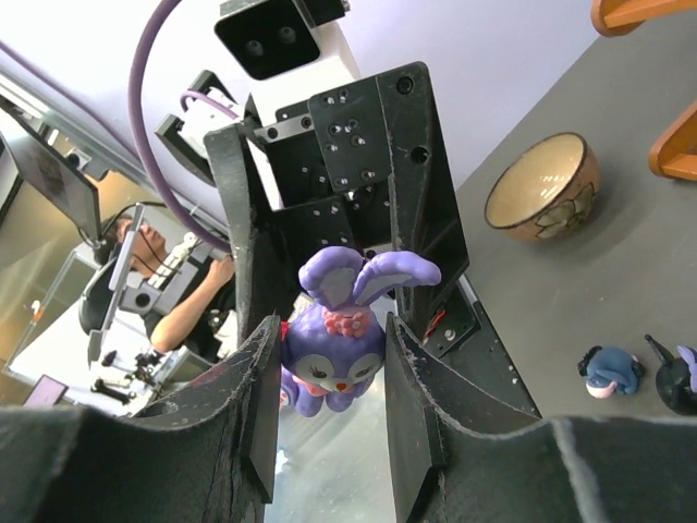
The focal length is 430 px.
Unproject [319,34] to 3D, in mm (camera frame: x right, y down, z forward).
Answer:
(-14, -115, 211)

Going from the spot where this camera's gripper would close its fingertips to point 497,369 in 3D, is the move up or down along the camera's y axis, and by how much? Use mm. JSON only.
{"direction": "down", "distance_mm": 87}

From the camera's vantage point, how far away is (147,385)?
103.99 inches

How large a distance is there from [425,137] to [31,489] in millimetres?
177

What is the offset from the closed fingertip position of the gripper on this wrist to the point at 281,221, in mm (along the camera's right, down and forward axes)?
(-32, -44, 82)

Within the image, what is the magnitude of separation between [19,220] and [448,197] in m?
3.368

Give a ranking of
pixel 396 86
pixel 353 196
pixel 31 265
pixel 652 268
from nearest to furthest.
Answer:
pixel 396 86, pixel 353 196, pixel 652 268, pixel 31 265

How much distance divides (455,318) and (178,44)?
24.44 inches

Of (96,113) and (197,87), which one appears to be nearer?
(197,87)

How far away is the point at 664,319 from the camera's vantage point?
12.74 inches

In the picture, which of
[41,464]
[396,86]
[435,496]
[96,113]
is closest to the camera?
[41,464]

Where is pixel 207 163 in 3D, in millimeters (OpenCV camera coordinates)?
(-163, -117, 493)

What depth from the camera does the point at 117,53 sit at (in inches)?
27.61

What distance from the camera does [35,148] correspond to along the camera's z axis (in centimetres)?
75.4

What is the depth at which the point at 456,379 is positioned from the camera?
90 mm

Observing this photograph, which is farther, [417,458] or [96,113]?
[96,113]

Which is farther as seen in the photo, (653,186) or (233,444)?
(653,186)

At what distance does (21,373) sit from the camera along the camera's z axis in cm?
280.8

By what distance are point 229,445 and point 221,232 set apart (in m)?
0.872

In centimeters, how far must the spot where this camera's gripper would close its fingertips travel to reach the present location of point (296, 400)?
3.7

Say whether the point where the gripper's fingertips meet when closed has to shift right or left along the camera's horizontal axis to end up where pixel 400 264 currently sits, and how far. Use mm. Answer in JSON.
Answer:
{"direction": "right", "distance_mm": 18}

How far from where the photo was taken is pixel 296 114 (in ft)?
0.736

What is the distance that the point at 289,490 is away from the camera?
0.647m

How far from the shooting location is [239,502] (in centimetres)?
7.4

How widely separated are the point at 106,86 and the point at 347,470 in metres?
0.732

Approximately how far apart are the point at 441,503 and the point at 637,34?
74.0 centimetres

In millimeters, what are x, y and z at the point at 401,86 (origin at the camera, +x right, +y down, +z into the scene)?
(23, -78, 187)
